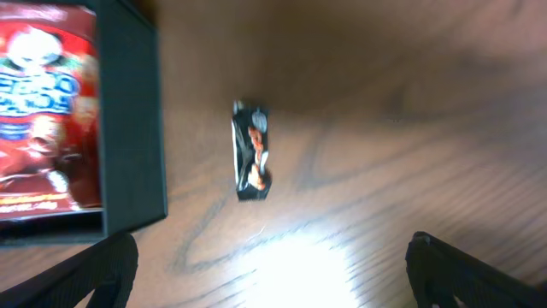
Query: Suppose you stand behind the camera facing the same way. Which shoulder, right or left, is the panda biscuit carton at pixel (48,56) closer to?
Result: left
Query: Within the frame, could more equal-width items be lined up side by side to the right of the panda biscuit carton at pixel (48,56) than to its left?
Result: yes
